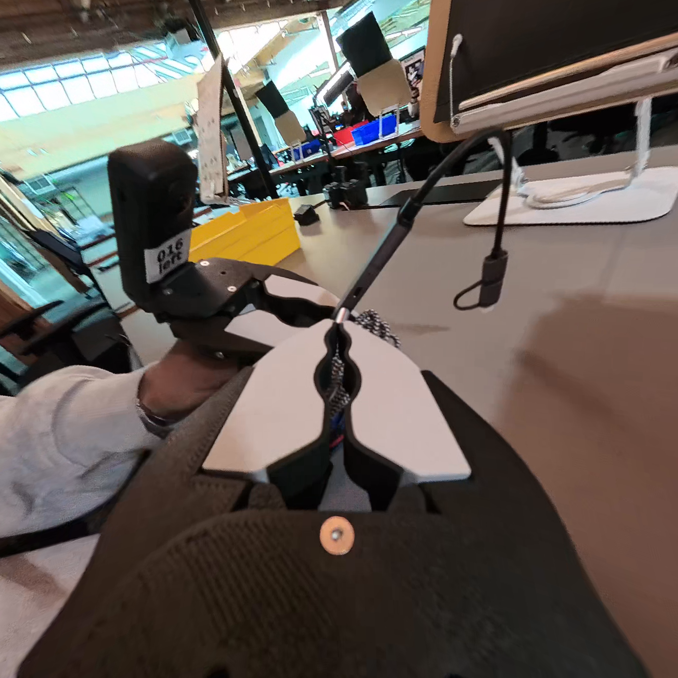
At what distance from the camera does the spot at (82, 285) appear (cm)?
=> The spot at (82, 285) sits about 471.0 centimeters away.
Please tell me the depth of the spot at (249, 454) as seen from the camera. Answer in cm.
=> Looks like 6.8 centimeters.
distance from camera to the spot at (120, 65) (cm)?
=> That's 482.4 centimeters.
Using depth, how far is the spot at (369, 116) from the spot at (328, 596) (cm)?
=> Approximately 365.9 centimeters.
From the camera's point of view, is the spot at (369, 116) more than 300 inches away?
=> nope
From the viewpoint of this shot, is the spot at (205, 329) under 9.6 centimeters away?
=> nope
